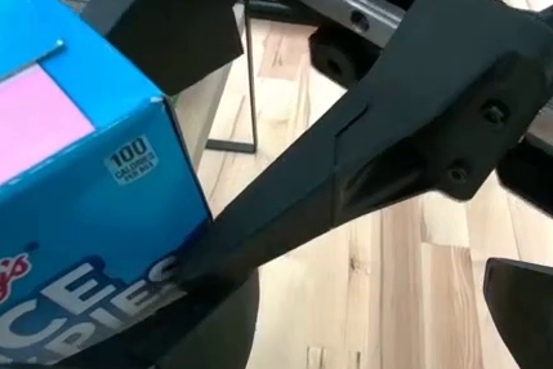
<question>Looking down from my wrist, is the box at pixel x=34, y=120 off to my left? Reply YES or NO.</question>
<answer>YES.</answer>
